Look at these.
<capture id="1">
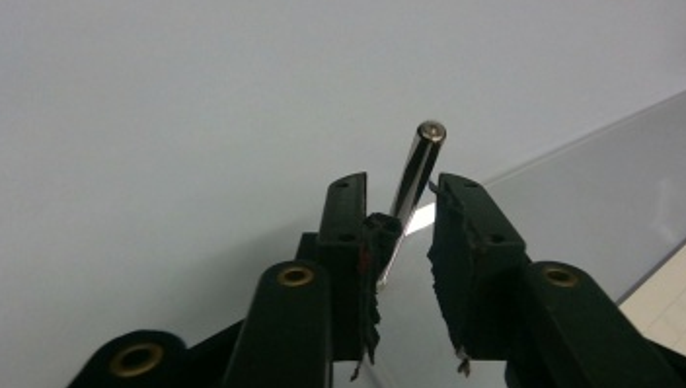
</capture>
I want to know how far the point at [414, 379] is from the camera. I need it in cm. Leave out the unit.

12.3

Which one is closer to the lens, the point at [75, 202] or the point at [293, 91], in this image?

point at [75, 202]

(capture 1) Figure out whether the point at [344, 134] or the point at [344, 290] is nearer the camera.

point at [344, 290]

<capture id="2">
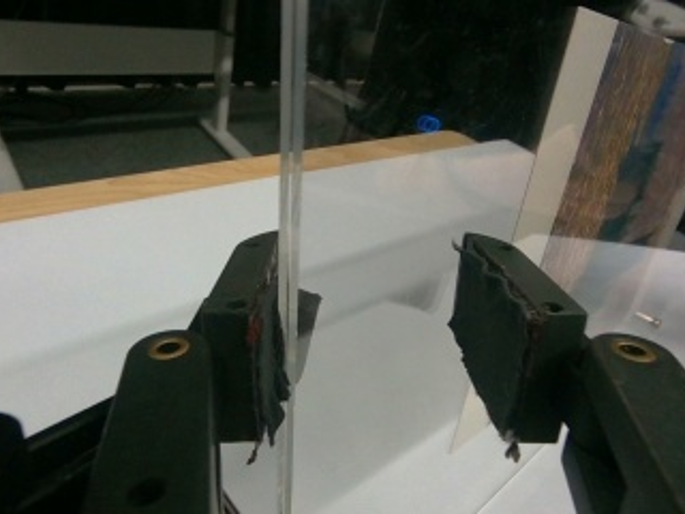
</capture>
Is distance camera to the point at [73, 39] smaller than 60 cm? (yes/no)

No.

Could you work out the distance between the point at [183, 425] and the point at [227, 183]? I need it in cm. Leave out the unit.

35.9

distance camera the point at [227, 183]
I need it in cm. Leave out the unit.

39.5

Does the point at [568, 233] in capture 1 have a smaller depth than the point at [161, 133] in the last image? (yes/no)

Yes.

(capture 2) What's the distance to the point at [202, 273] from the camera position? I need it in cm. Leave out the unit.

28.6

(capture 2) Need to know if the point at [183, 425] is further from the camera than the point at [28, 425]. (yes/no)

No.

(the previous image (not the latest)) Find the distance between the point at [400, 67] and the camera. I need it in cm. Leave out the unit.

20.8

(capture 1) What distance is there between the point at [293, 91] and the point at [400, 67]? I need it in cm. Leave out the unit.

5.6

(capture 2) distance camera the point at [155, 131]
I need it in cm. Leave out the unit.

178.2

